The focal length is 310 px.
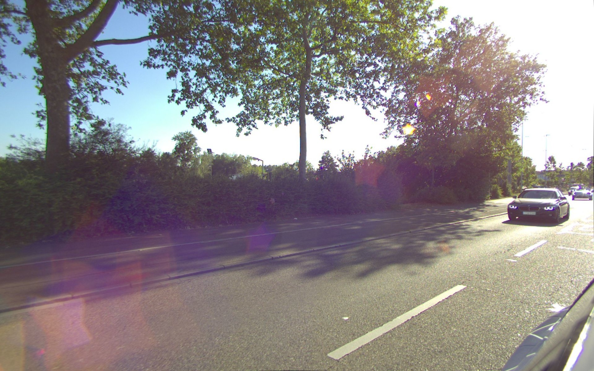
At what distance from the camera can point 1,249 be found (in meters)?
6.36

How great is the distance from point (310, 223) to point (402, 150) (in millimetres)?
24052

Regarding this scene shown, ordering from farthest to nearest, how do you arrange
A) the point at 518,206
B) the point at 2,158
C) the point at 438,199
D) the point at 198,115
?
1. the point at 438,199
2. the point at 518,206
3. the point at 198,115
4. the point at 2,158

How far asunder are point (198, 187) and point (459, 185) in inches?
922

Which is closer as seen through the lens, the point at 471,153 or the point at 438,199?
the point at 438,199

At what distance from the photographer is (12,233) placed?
22.2 ft

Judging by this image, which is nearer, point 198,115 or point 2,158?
point 2,158

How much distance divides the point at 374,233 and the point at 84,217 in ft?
25.5

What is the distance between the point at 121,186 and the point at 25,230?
7.35 ft

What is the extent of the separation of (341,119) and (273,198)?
328 inches

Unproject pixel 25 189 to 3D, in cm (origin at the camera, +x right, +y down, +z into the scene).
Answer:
(-604, 17, 694)

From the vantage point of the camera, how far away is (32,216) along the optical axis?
22.9ft

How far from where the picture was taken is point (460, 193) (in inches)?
983

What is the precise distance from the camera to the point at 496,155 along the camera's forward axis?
79.6 ft

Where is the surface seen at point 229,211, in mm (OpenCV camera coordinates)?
(-2108, 960, 10214)

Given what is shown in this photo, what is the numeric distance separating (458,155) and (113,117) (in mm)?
21092

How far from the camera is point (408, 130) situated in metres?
32.3

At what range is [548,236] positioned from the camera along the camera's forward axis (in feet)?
29.5

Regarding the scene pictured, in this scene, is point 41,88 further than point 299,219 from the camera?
No

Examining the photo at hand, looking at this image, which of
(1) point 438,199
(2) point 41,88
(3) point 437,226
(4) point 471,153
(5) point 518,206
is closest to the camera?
(2) point 41,88

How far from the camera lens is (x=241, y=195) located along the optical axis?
10.6 m

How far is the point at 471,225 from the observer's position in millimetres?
11800

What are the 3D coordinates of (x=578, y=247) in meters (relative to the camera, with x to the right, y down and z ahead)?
(6.92, 1.53, 7.45)
